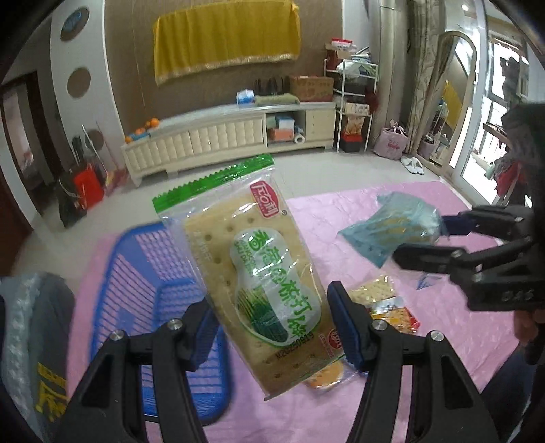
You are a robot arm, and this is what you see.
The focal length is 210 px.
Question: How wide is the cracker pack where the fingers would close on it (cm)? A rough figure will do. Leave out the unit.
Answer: 5

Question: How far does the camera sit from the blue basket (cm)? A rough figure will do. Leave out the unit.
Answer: 31

